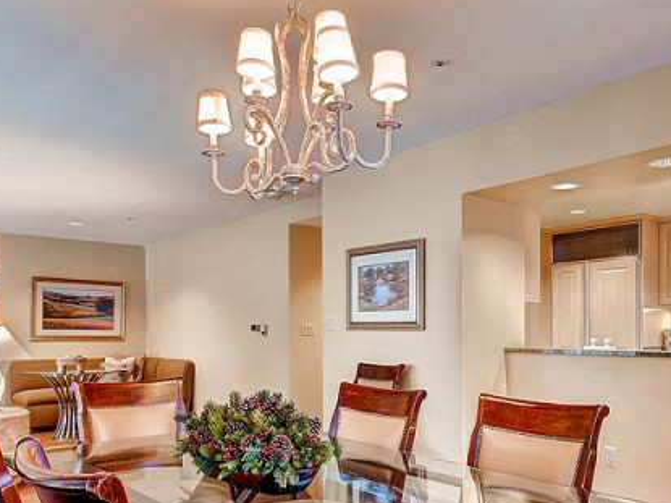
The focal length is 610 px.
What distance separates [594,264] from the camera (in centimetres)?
647

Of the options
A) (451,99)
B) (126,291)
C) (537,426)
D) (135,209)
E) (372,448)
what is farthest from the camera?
(126,291)

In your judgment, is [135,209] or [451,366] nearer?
[451,366]

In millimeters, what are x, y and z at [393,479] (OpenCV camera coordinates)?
(222, 865, 2236)

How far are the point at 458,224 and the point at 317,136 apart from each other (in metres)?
1.66

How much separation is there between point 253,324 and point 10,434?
8.21 ft

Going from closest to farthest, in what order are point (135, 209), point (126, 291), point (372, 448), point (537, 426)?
point (537, 426) < point (372, 448) < point (135, 209) < point (126, 291)

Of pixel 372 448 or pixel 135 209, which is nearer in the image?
pixel 372 448

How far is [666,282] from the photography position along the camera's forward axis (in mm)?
5958

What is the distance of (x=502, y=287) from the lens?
395 centimetres

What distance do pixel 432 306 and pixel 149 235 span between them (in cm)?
509

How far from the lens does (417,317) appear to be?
3982mm

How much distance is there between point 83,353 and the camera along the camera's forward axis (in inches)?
323

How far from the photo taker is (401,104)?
3.34 meters

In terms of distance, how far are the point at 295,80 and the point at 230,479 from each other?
196 centimetres

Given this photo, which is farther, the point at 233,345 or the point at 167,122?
the point at 233,345

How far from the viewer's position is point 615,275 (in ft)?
20.5

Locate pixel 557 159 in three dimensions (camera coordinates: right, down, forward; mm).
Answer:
(1181, -482, 3239)

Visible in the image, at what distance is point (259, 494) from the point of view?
1965 millimetres

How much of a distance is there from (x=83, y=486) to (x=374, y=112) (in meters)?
2.92

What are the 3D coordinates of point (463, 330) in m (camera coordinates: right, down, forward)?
(0.79, 0.49, 3.67)

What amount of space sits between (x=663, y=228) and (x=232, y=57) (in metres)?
5.04

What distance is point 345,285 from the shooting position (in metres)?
4.59
